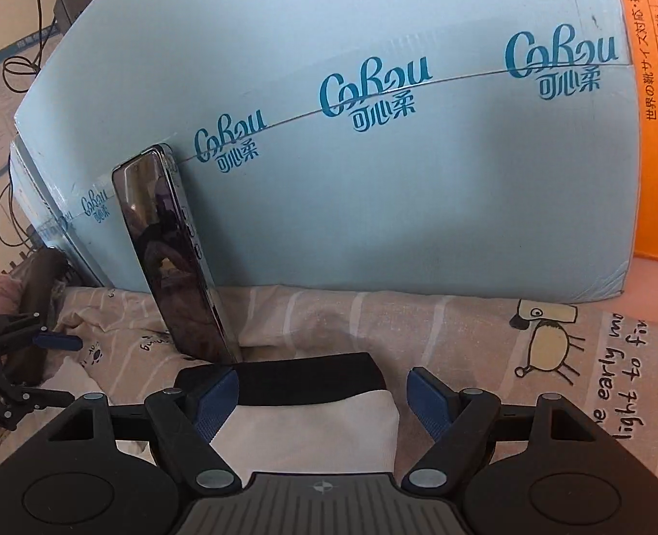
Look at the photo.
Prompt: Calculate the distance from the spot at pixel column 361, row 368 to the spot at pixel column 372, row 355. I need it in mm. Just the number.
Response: 17

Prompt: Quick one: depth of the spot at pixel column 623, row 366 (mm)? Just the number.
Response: 132

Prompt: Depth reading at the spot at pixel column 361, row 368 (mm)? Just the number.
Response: 173

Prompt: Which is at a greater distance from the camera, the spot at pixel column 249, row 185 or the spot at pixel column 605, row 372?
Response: spot at pixel column 249, row 185

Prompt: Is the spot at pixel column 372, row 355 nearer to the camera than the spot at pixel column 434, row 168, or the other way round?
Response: spot at pixel column 434, row 168

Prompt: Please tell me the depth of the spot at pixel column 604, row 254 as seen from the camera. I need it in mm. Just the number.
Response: 150

